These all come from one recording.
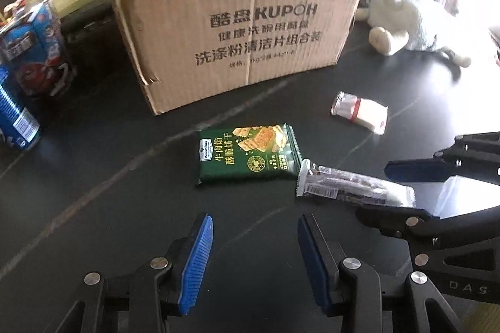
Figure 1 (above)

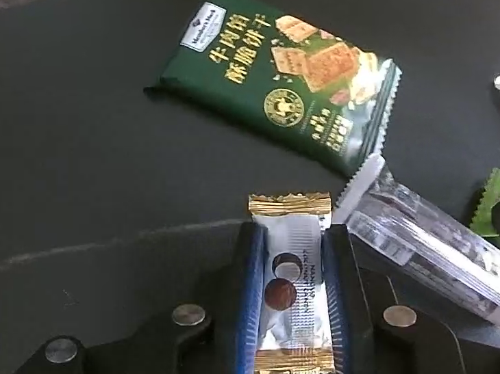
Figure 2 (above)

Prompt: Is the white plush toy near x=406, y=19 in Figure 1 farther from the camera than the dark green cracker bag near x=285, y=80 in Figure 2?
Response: yes

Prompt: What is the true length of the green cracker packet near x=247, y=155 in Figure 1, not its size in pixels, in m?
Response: 0.086 metres

